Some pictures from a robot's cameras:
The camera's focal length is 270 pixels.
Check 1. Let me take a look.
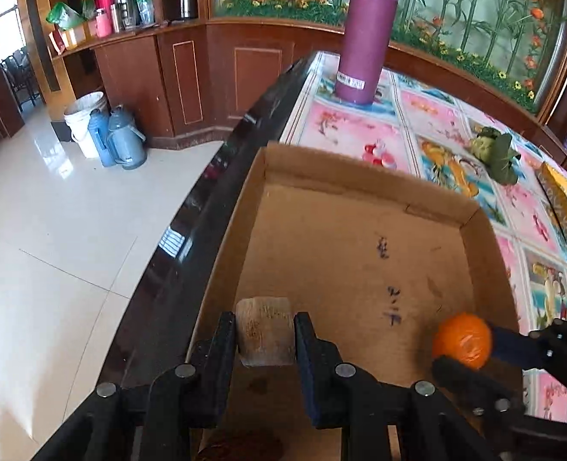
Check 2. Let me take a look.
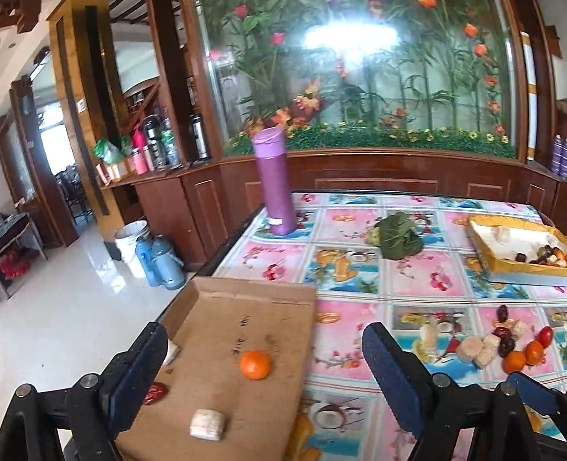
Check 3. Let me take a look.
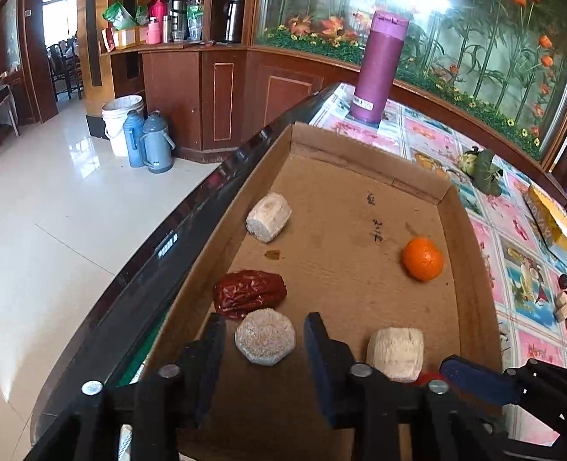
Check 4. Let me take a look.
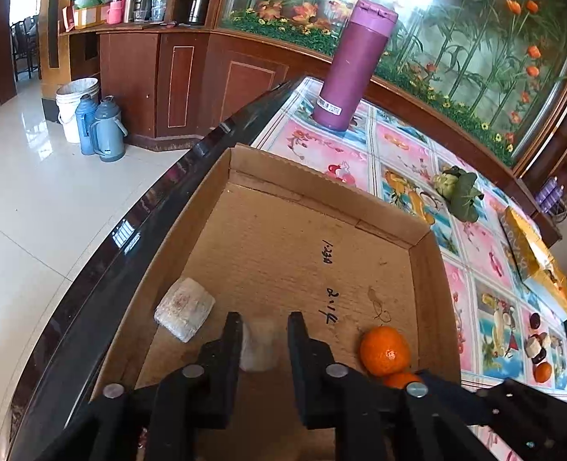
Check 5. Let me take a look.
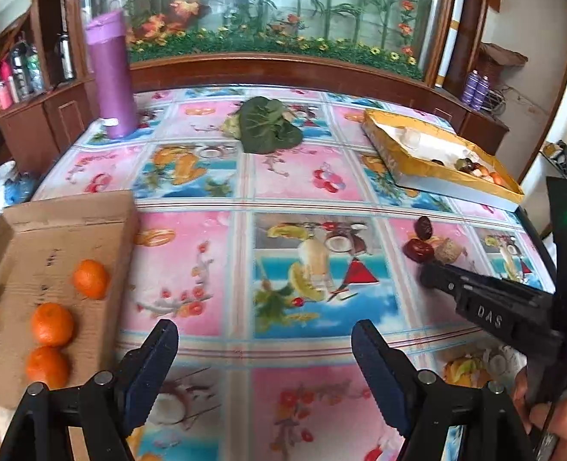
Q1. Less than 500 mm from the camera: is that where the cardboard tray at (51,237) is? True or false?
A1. true

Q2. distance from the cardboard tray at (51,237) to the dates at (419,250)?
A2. 384 mm

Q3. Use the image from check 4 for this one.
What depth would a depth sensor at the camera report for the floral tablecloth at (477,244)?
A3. 325 mm

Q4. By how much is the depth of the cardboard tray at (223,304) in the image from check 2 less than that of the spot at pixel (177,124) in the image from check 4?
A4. 927 mm

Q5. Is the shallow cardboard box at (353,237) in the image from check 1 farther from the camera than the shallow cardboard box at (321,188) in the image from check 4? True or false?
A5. false

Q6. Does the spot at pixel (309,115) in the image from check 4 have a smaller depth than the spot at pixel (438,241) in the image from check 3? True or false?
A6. false

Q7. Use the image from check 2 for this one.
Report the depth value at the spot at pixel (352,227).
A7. 564 mm

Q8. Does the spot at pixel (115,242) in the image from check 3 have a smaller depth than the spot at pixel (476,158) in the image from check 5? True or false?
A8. false

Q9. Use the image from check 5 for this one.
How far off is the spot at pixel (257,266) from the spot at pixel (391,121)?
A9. 390 mm

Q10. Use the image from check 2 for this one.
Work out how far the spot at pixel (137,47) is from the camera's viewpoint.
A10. 3427 mm

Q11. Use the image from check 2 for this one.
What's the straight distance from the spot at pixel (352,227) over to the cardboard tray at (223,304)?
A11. 321 mm

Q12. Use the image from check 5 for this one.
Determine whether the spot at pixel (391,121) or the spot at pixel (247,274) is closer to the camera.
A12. the spot at pixel (247,274)

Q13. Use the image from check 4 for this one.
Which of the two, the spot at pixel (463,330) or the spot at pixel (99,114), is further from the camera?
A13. the spot at pixel (99,114)

